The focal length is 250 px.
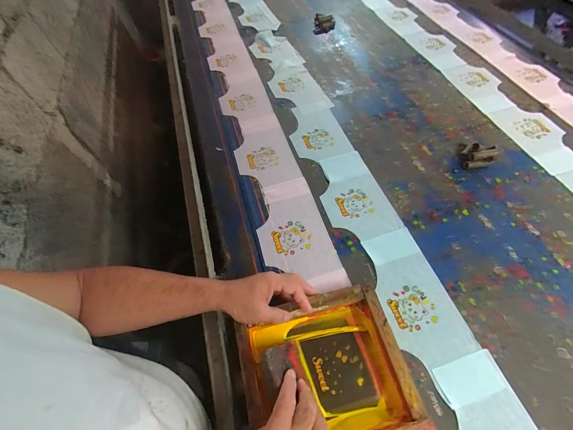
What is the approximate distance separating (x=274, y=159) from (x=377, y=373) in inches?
20.73

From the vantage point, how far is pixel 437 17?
3.808 ft

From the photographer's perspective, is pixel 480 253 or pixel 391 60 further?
pixel 391 60

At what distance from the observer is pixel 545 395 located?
40.8 cm

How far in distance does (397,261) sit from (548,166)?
1.711 feet

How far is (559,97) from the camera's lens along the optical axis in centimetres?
79.1

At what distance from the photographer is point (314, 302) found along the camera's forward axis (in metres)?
0.442

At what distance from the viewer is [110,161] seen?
4.704 feet

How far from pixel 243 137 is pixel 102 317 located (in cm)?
54.4

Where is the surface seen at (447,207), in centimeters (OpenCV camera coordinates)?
(38.0, -1.9, 59.1)

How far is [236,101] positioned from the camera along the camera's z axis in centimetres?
82.6

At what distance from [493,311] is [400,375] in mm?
242

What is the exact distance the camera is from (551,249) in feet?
1.761

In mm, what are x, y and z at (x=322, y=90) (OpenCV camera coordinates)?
(121, -414, 834)

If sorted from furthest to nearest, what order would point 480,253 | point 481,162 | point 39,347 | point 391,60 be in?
point 391,60 → point 481,162 → point 480,253 → point 39,347

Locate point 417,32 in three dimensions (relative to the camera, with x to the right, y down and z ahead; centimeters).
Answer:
(53.4, -74.6, 102.4)

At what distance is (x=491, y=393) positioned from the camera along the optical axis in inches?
16.10

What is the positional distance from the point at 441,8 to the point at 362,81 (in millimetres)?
749

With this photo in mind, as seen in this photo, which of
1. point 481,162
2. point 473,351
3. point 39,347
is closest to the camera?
point 39,347

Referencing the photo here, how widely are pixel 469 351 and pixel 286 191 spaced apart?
47.8 centimetres

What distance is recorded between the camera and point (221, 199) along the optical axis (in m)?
0.647

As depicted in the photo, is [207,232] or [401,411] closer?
[401,411]

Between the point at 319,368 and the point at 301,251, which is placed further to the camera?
the point at 301,251
